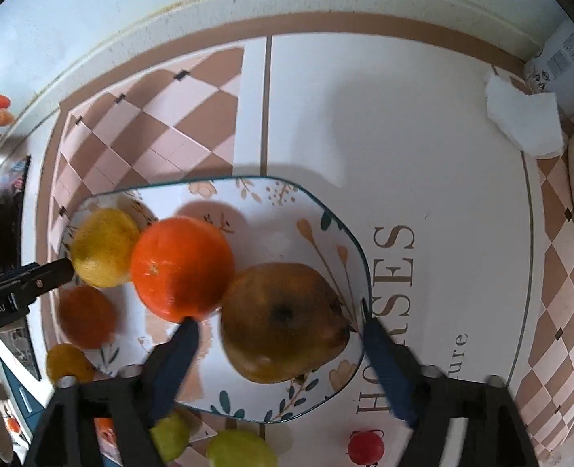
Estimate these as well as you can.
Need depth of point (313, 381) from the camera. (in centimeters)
13.7 cm
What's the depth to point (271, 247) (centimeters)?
15.6 cm
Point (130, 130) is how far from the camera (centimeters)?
19.2 cm
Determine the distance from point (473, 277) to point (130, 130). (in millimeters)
318 mm
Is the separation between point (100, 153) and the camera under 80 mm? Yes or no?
no
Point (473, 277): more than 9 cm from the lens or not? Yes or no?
yes
